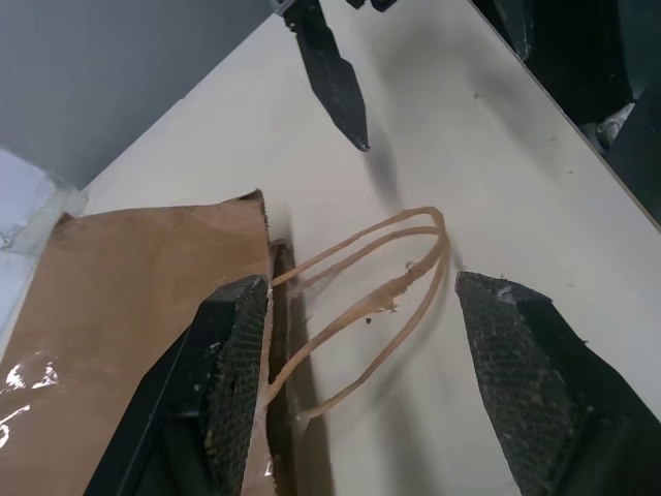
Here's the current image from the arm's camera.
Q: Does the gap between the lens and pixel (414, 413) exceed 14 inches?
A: No
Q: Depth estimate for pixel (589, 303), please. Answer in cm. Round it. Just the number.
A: 16
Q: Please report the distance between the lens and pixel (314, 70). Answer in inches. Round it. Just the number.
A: 8
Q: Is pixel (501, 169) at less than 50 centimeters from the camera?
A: Yes
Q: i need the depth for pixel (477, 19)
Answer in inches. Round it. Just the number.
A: 11
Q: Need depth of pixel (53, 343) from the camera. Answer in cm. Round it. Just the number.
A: 21
